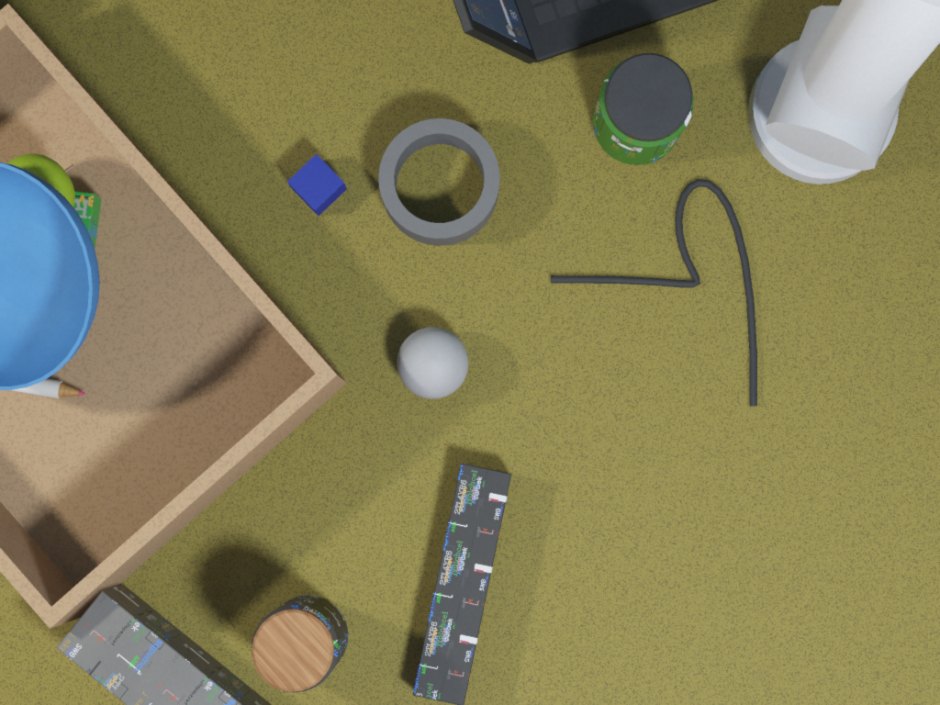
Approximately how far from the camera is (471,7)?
138.2 centimetres

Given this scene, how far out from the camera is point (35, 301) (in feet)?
4.823

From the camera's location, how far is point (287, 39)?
5.139ft

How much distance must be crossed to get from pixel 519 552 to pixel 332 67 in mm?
449

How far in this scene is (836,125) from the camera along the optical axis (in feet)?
4.634

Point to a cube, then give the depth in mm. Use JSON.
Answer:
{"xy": [317, 184], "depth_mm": 1523}

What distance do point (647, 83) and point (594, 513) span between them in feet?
1.202

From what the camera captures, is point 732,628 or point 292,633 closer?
point 292,633

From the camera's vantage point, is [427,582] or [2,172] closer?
[2,172]

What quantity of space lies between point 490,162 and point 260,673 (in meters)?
0.461

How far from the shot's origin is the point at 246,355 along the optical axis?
5.066ft

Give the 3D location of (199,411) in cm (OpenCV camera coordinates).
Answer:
(-23.1, 5.1, 154.1)

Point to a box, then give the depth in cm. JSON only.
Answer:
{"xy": [462, 585], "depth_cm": 149.4}

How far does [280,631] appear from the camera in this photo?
4.559 feet

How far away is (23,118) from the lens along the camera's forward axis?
5.113 feet

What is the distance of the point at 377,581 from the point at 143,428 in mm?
239

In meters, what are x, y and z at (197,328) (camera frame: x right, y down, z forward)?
(-0.234, -0.021, 1.546)

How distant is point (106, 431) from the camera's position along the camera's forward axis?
1539mm
